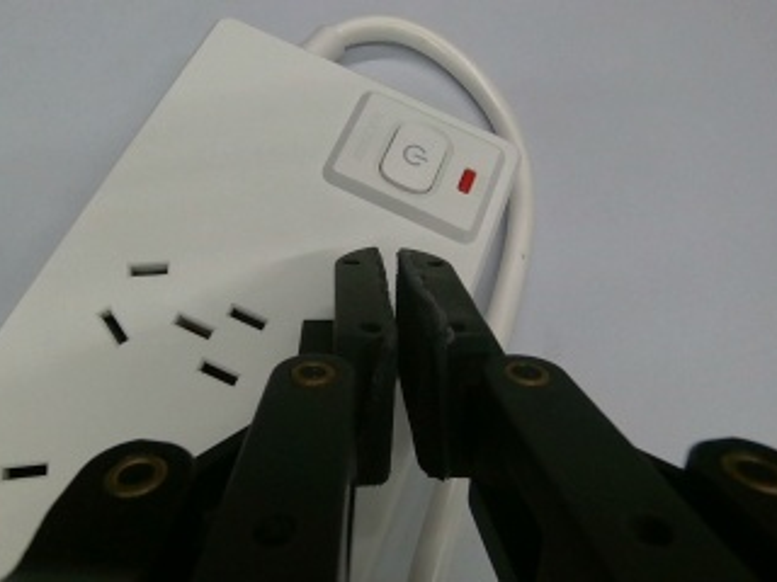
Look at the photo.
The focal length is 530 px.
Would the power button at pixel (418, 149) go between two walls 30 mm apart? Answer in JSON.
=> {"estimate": true}
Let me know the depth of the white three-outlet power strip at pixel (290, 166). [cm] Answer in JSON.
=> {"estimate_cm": 12.3}
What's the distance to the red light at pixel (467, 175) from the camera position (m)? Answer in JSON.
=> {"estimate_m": 0.126}
